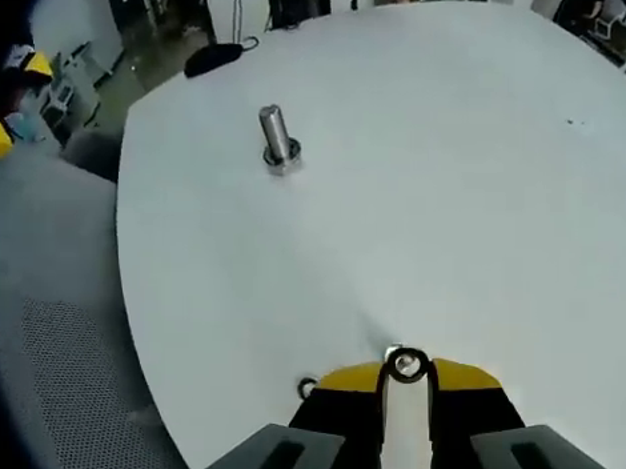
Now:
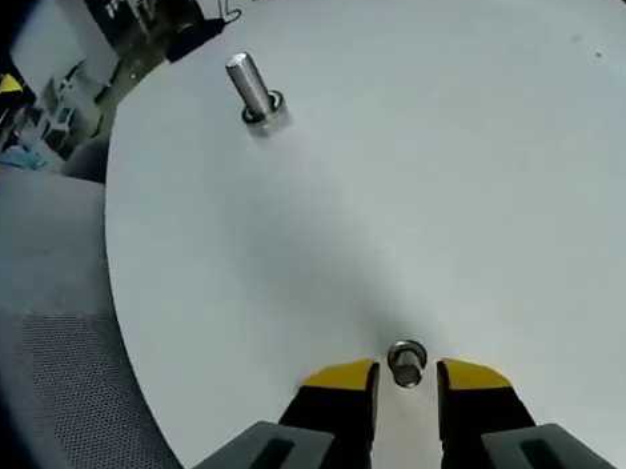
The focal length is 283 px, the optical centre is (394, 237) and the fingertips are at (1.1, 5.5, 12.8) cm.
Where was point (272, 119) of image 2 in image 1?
[290, 163]
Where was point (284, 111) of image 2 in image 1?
[300, 157]
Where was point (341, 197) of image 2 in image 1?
[345, 236]
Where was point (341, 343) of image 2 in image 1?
[338, 346]
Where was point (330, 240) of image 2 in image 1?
[336, 267]
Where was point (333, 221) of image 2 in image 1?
[338, 253]
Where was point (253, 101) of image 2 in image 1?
[276, 147]
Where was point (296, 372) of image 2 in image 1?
[295, 373]
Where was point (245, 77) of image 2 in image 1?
[274, 127]
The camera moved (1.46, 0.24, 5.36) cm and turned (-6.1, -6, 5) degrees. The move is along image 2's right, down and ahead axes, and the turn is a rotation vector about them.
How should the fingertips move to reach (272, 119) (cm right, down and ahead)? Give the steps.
Match in image 1: (290, 163)
Lens distortion: too large to triangulate
Estimated depth ≈ 17.7 cm
Right of the camera ≈ -8.8 cm
Down from the camera ≈ -8.5 cm
Offset = (right, down, depth) - fingertips = (-8.8, -8.5, 17.7) - (1.1, 5.5, 12.8) = (-9.9, -14.0, 4.9) cm
If I closed now, would that point be between the fingertips? no
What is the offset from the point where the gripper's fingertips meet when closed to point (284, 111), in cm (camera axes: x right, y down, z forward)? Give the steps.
Match in image 1: (300, 157)
Lens distortion: too large to triangulate
Estimated depth ≈ 18.5 cm
Right of the camera ≈ -8.2 cm
Down from the camera ≈ -9.4 cm
Offset = (right, down, depth) - fingertips = (-8.2, -9.4, 18.5) - (1.1, 5.5, 12.8) = (-9.3, -14.9, 5.7) cm
If I closed now, would that point be between the fingertips? no
